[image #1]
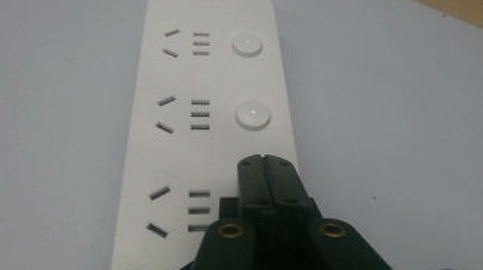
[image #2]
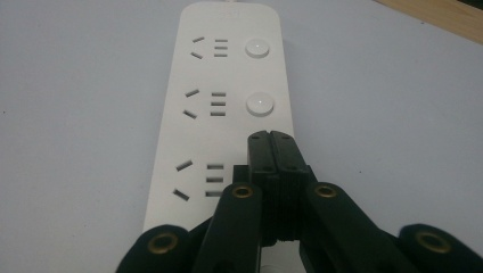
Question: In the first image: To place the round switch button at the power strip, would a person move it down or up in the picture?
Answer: down

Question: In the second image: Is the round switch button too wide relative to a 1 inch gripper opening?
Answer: no

